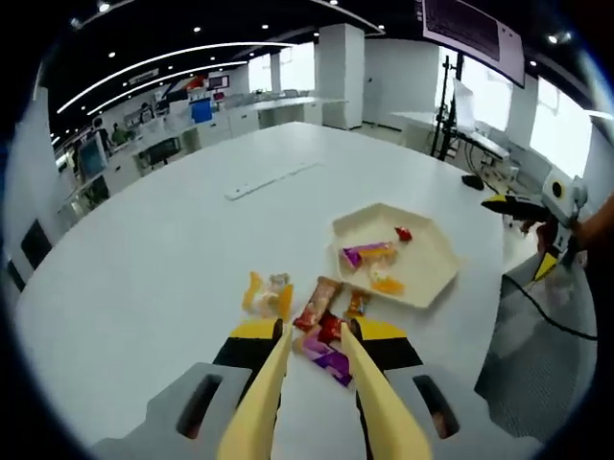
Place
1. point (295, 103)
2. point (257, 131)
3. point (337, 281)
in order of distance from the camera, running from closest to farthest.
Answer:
1. point (337, 281)
2. point (257, 131)
3. point (295, 103)

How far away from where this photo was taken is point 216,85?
3555 mm

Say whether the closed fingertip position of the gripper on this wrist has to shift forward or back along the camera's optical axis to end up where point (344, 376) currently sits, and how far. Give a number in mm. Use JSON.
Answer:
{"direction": "forward", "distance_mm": 47}

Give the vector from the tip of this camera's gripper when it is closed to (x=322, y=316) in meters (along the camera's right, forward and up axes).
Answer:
(0.012, 0.104, -0.051)

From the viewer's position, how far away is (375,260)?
0.28 metres

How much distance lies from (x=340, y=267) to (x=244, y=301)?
0.14 m

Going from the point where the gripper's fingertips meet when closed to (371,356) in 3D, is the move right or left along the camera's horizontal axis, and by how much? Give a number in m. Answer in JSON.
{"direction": "right", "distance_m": 0.025}

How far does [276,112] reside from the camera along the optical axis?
9.659 ft

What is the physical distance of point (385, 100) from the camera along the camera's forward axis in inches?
151.35

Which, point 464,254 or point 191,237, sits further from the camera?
point 191,237

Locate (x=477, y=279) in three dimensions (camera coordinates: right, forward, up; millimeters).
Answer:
(285, 266, -83)

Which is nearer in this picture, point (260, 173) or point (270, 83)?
point (260, 173)

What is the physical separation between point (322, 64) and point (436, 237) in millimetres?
4698

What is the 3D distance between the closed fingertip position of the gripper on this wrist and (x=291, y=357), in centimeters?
12.4

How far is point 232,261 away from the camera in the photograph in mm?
313

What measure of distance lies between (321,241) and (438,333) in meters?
0.24

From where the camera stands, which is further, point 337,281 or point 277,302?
point 337,281

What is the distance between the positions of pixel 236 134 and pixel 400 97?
374.2cm

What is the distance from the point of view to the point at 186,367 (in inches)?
6.82

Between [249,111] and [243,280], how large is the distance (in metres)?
2.48

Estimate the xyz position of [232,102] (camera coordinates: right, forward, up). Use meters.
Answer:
(-1.538, 2.983, 2.425)

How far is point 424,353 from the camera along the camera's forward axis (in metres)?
0.19

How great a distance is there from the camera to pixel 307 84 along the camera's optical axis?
436.1 cm

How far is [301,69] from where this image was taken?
4.20m

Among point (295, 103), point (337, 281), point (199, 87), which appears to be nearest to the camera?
point (337, 281)

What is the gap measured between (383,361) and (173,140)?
339.5cm

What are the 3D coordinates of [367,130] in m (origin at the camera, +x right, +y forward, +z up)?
(1.186, 4.055, 2.282)
